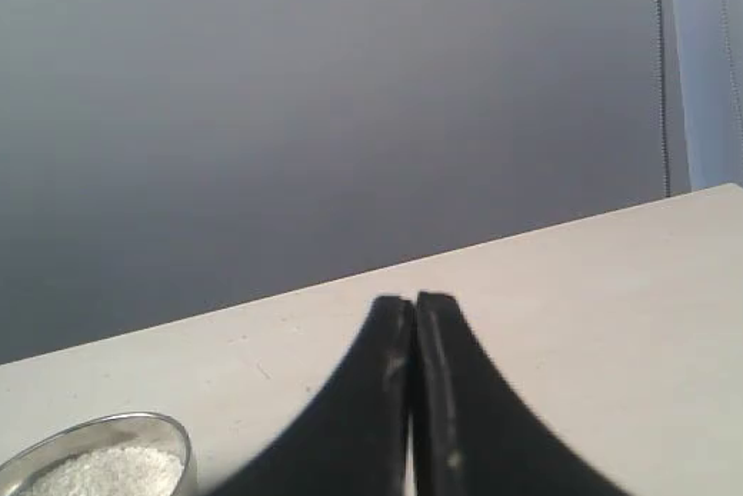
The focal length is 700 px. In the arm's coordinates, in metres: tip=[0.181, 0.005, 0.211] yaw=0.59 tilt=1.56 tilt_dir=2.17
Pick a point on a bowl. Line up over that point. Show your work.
Bowl: pixel (85, 473)
Where the gripper would land: below the picture
Gap right in the picture ≈ -0.258 m
Gap up in the picture ≈ 0.240 m
Picture right, in the arm's axes = (cos(yaw), sin(yaw)) = (cos(0.59), sin(0.59)) = (0.831, 0.556)
Picture up, in the arm's axes = (-sin(yaw), cos(yaw)) = (-0.556, 0.831)
Move = gap right × picture right + gap up × picture up = -0.258 × (0.831, 0.556) + 0.240 × (-0.556, 0.831) = (-0.348, 0.056) m
New position = tip + move = (0.181, 0.005) + (-0.348, 0.056) = (-0.167, 0.061) m
Distance to move = √((-0.348)² + 0.056²) = 0.352 m
Lined up already (within 0.02 m)? 0.352 ≥ 0.02, so no
